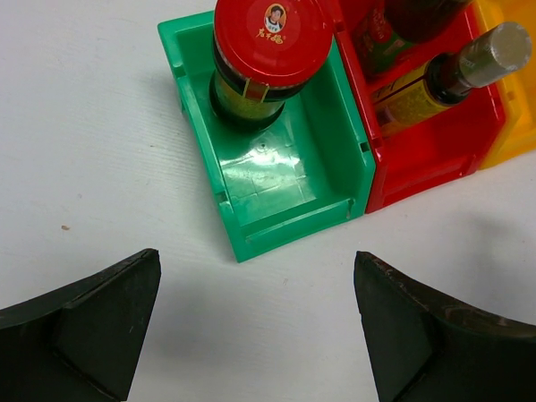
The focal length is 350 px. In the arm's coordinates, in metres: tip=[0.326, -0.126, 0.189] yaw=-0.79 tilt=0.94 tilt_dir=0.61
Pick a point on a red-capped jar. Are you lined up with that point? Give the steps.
Red-capped jar: at (271, 45)
Where the gripper would land if lowered straight down: (221, 243)
Error right in the image: about 0.016 m
Error up in the image: about 0.111 m
Image right, in the arm's axes = (cos(yaw), sin(yaw)) = (cos(-0.79), sin(-0.79)) = (0.704, -0.710)
Image up, in the arm's axes = (-sin(yaw), cos(yaw)) = (0.710, 0.704)
Move = error right * image right + error up * image up = 0.016 * (0.704, -0.710) + 0.111 * (0.710, 0.704) = (0.090, 0.067) m
Goal = tip + move = (0.326, -0.126) + (0.090, 0.067) = (0.416, -0.059) m
Distance to move = sqrt(0.090^2 + 0.067^2) = 0.112 m
Lined up (within 0.02 m)? 0.112 >= 0.02, so no
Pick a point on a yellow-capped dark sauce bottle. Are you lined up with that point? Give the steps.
Yellow-capped dark sauce bottle: at (438, 85)
Where the gripper would land if lowered straight down: (221, 243)
Error right in the image: about 0.137 m
Error up in the image: about 0.110 m
Image right, in the arm's axes = (cos(yaw), sin(yaw)) = (cos(-0.79), sin(-0.79)) = (0.704, -0.710)
Image up, in the arm's axes = (-sin(yaw), cos(yaw)) = (0.710, 0.704)
Move = error right * image right + error up * image up = 0.137 * (0.704, -0.710) + 0.110 * (0.710, 0.704) = (0.175, -0.020) m
Goal = tip + move = (0.326, -0.126) + (0.175, -0.020) = (0.501, -0.146) m
Distance to move = sqrt(0.175^2 + (-0.020)^2) = 0.176 m
Lined up (within 0.02 m)? 0.176 >= 0.02, so no
